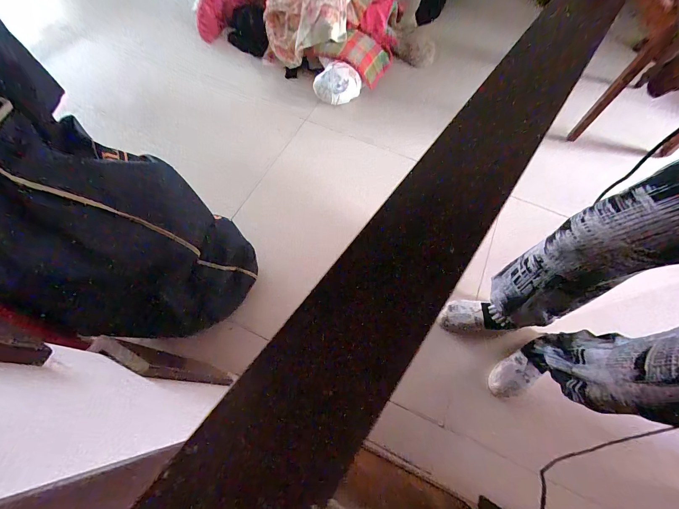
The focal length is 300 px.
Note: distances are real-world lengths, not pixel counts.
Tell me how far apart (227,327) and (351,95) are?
96.2 centimetres

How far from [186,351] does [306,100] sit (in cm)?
94.4

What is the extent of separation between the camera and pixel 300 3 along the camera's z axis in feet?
3.75

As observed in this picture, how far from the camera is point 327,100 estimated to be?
1.13 metres

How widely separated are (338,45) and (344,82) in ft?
0.63

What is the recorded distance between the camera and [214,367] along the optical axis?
80.4cm

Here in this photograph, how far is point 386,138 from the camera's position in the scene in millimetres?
1438

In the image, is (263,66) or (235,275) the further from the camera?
(263,66)

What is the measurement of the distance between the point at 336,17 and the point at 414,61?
0.41 metres

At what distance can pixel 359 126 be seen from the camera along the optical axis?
1.29 metres

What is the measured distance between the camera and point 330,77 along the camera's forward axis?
1.10m

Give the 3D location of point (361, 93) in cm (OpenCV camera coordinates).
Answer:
(8.7, -65.0, 119.4)

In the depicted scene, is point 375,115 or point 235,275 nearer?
point 235,275

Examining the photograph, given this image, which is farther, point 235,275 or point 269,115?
point 269,115

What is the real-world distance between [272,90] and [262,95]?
2.64 inches

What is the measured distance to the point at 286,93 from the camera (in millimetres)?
1192

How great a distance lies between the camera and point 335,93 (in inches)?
44.19

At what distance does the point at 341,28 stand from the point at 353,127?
13.69 inches

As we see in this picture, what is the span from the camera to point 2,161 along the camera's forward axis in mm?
446

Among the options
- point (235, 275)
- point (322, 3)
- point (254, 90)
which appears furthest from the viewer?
point (254, 90)

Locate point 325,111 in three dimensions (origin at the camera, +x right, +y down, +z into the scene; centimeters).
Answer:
(-5.3, -55.7, 114.8)

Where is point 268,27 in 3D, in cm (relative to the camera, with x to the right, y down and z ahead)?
(-31.3, -99.7, 130.0)

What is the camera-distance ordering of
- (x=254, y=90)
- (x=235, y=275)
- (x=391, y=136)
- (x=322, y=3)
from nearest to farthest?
(x=235, y=275) < (x=322, y=3) < (x=254, y=90) < (x=391, y=136)
